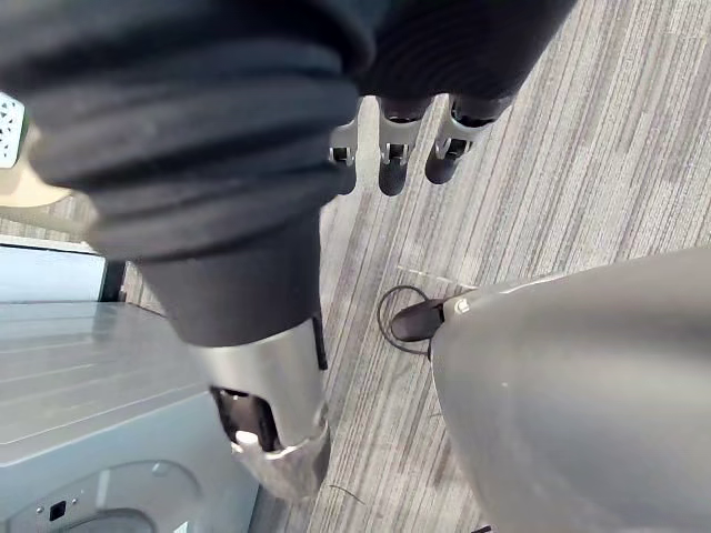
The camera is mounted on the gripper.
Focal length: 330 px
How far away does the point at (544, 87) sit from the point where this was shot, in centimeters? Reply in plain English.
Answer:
Approximately 59.5 cm.
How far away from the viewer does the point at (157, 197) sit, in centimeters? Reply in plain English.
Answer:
It's about 4.6 cm away.
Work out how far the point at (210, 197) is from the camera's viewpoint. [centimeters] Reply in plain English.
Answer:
Approximately 4.7 cm.
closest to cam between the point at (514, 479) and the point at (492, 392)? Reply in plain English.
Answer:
That's the point at (514, 479).
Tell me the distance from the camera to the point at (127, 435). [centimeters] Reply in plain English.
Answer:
That's 38.9 cm.
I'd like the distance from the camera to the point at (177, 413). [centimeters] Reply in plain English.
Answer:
The depth is 45.5 cm.
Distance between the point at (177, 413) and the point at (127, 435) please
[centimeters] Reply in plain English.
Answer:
The distance is about 7.1 cm.
